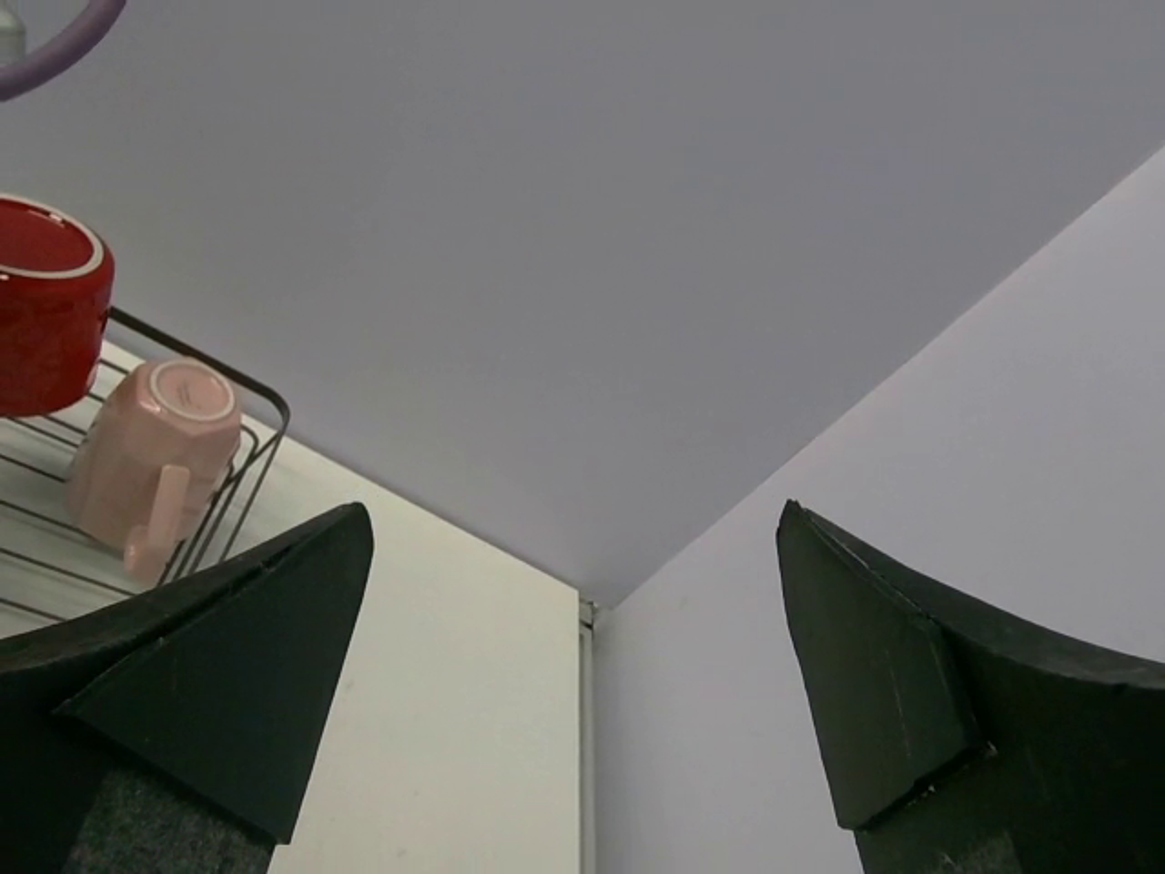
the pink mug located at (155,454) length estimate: 130 mm.
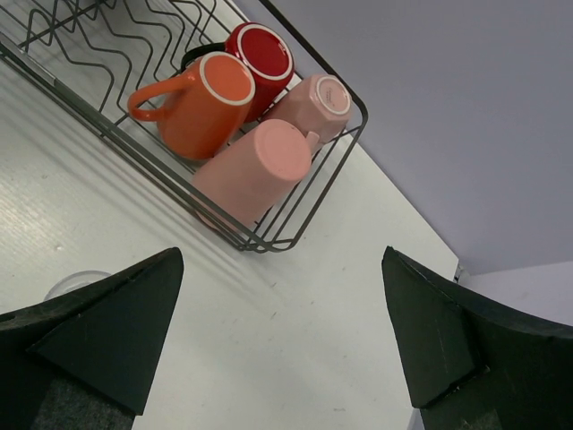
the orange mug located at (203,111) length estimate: 115 mm.
